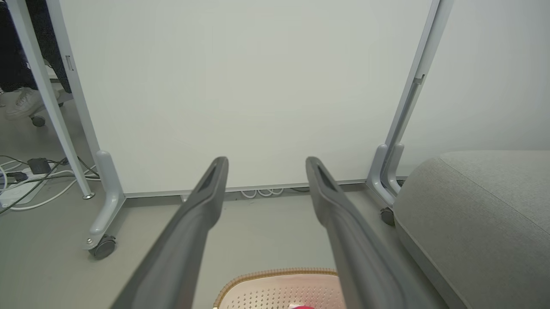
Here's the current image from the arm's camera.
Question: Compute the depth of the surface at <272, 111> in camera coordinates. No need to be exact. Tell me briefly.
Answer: In this image, the depth of the surface at <272, 111> is roughly 64 cm.

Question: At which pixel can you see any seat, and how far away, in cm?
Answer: <481, 214>, 40 cm

